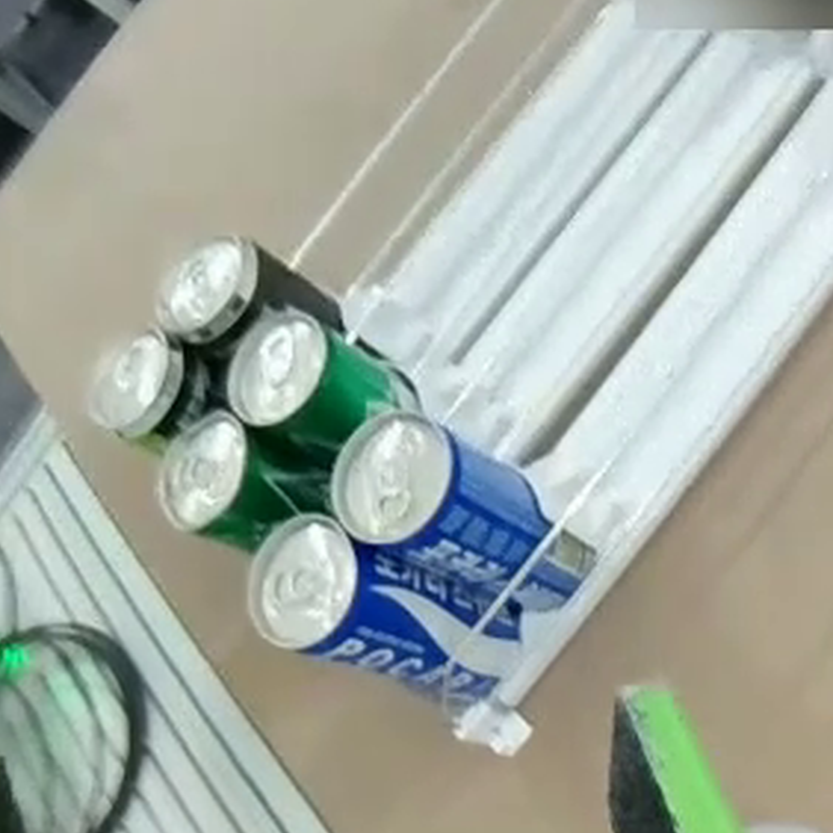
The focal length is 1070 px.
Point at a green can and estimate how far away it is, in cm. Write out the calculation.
Pixel: (302, 382)
Endpoints: (284, 444), (346, 344)
Size in the image = √((346 - 284)² + (444 - 344)²) = 118 px
Physical size ≈ 4.9 cm
Depth = focal length · physical size / size in the image = 1070 · 4.9 / 118 = 44.4 cm
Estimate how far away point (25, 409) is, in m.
2.351
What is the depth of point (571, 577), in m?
0.461
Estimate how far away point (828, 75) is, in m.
0.494
